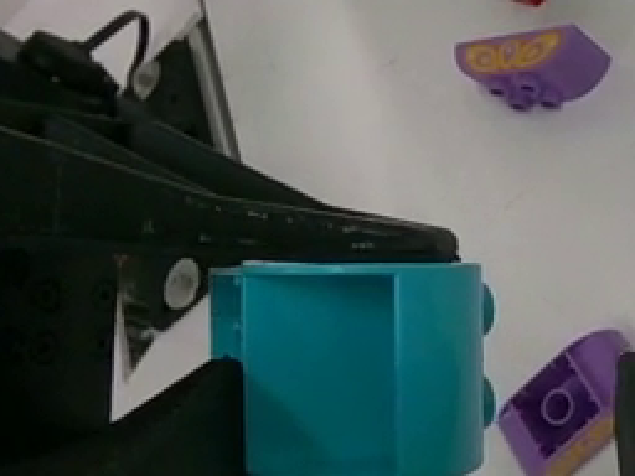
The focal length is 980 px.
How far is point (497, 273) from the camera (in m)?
0.429
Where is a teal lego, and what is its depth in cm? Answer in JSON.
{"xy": [365, 390], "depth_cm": 13.9}
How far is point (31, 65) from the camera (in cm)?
45.9
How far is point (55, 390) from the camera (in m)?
0.189
